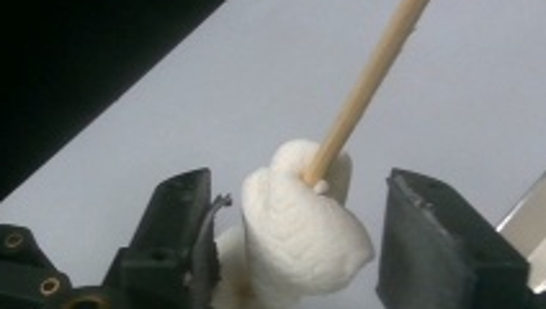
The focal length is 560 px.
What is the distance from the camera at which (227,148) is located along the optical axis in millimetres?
339

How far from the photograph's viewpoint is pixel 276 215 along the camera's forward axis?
4.25 inches

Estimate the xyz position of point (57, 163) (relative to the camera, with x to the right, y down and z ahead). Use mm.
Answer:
(-168, 7, 428)

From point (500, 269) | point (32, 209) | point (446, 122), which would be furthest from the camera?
point (32, 209)

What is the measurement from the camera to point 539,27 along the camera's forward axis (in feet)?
0.951

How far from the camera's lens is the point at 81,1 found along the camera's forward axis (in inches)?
35.51

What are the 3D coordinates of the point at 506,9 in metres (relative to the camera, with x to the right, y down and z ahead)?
(0.124, -0.077, 0.310)

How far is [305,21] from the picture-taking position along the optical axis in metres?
0.396

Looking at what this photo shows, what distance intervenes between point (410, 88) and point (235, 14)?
0.199 m

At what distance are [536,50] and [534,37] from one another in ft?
0.033

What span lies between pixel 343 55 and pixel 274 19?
90 millimetres

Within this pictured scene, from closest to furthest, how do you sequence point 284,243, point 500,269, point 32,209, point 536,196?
point 500,269, point 284,243, point 536,196, point 32,209

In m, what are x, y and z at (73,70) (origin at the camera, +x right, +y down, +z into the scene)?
(-0.336, -0.140, 0.933)

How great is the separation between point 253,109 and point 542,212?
0.189m

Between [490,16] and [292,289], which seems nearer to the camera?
[292,289]

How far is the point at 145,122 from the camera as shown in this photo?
1.331 ft

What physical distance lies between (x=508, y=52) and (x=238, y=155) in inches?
6.03

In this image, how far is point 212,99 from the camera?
1.258 ft

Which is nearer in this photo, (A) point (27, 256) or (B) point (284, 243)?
(B) point (284, 243)

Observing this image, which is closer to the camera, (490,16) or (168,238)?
(168,238)

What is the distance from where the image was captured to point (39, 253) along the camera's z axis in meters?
0.155

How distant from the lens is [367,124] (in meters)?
0.298

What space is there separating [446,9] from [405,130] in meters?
0.093
